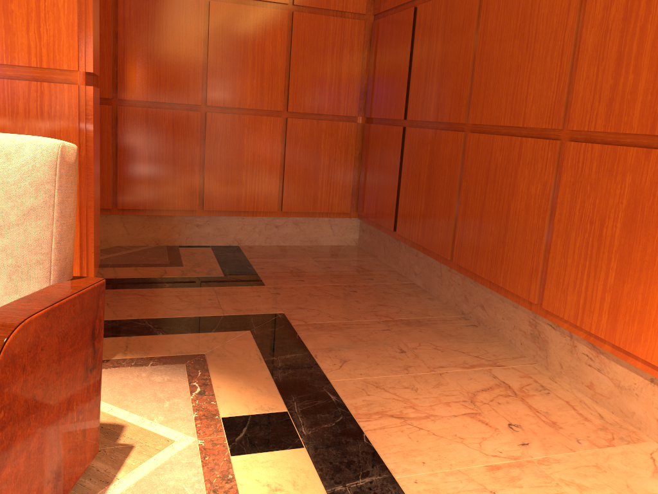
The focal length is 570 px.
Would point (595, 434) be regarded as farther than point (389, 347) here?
No

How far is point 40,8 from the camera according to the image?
6.39 feet

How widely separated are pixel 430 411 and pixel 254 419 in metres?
0.67

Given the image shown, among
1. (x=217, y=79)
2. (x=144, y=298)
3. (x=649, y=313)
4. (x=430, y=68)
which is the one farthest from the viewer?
(x=217, y=79)

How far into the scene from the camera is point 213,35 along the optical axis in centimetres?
420

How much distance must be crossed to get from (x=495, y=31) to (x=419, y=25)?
904 mm

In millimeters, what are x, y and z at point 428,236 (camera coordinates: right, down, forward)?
(635, 77, 3616)

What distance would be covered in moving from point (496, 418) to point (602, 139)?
1.18 meters

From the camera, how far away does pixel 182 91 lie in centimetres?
421

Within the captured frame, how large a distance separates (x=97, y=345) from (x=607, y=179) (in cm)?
193

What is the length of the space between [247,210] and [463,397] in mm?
2661

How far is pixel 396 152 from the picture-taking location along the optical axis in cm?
410

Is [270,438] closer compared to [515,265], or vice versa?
[270,438]

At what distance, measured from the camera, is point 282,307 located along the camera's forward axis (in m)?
3.21

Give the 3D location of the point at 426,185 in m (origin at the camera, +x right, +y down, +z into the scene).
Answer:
(0.63, -0.25, 3.66)

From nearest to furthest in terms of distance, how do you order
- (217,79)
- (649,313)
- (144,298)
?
(649,313) → (144,298) → (217,79)

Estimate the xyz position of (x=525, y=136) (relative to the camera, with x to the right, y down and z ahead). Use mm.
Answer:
(948, -424, 2742)

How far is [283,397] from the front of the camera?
7.22ft

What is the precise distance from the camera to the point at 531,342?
2.73m

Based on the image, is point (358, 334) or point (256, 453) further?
point (358, 334)

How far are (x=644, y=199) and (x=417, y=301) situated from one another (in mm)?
1651

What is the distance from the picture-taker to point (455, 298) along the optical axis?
11.1ft

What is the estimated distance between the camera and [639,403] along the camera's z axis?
214 cm
